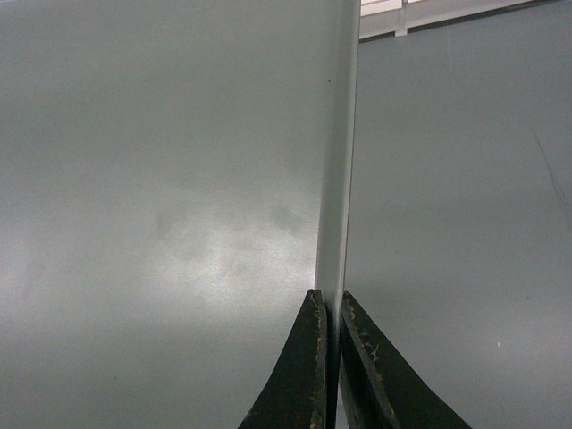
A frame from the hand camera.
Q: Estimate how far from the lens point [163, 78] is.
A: 15 centimeters
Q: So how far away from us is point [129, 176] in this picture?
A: 14 centimeters
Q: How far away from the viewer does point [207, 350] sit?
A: 11 centimeters
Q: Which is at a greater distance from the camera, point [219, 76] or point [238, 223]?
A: Point [219, 76]
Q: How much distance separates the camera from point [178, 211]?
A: 13 centimeters
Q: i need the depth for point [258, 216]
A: 12 centimeters
